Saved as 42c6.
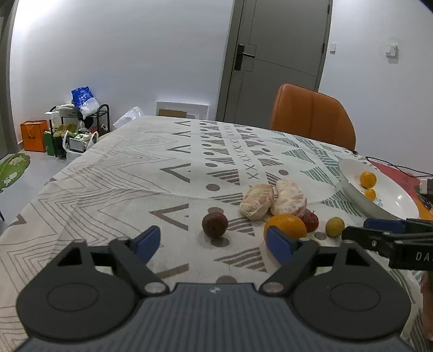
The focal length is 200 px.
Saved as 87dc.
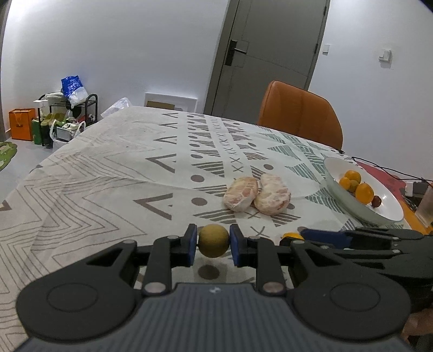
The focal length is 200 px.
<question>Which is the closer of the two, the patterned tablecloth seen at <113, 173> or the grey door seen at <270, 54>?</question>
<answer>patterned tablecloth</answer>
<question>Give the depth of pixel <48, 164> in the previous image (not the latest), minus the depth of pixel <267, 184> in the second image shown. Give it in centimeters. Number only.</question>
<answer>118.2</answer>
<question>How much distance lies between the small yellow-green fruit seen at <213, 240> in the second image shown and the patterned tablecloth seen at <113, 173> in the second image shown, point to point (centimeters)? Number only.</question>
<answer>17.6</answer>
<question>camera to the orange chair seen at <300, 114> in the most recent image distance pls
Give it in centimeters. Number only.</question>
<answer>82.9</answer>
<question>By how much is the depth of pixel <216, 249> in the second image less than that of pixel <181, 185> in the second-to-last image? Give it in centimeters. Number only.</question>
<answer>13.7</answer>
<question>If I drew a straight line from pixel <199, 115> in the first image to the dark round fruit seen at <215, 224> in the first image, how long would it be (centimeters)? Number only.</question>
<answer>160.4</answer>
